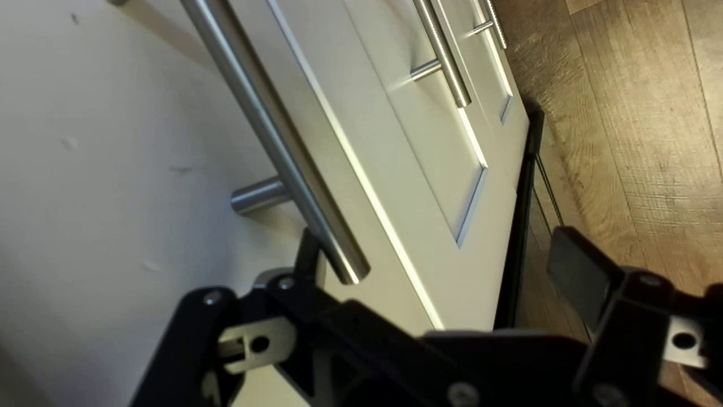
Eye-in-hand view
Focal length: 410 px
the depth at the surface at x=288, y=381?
The depth is 11.2 cm.
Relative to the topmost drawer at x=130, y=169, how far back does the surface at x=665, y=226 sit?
By about 77.6 cm.
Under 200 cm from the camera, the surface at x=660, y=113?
Yes.
